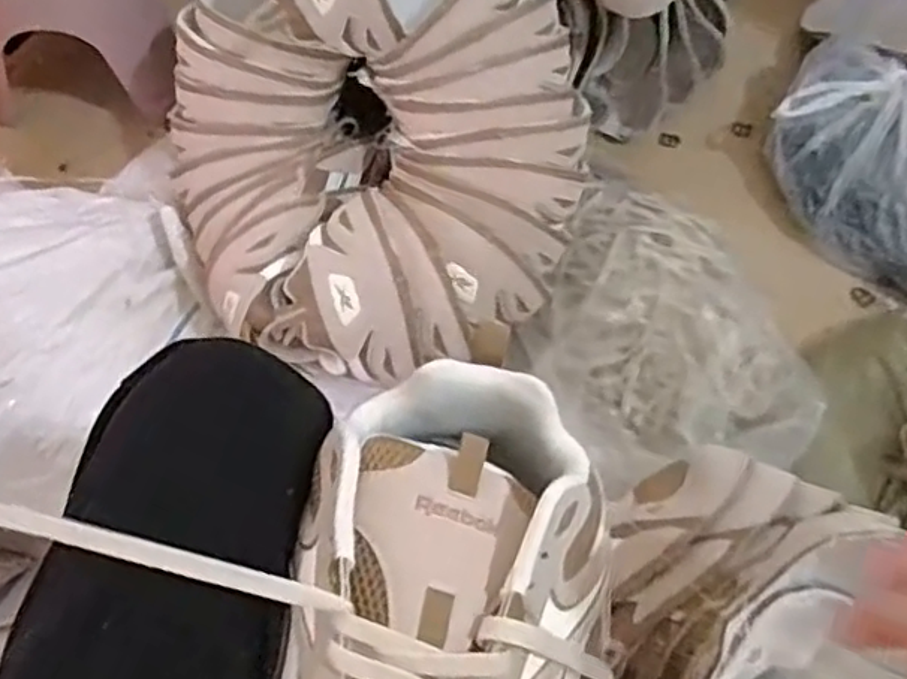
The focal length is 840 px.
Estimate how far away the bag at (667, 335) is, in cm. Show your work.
Edge pixels: (585, 186), (789, 469)
Physical span ~ 31.4 cm
Span in pixels = sqrt((789 - 585)**2 + (469 - 186)**2) = 349 px
Distance = focal length * physical span / span in pixels = 840 * 31.4 / 349 = 75.6 cm
